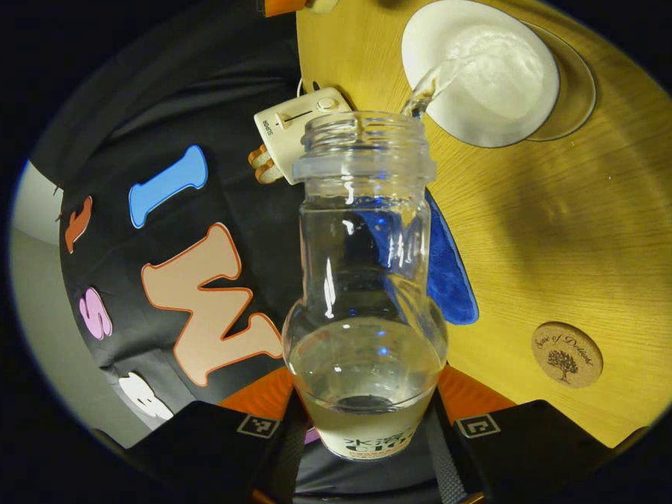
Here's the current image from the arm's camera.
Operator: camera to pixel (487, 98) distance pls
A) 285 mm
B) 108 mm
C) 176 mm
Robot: B) 108 mm
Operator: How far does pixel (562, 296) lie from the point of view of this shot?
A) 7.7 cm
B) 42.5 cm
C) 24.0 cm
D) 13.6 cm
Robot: D) 13.6 cm
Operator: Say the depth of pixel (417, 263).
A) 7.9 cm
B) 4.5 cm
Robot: A) 7.9 cm
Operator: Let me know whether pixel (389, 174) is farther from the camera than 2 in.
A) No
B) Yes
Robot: B) Yes
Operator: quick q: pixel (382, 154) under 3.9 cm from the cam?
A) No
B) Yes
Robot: A) No
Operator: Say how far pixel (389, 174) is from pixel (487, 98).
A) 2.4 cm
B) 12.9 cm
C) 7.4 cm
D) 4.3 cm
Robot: B) 12.9 cm
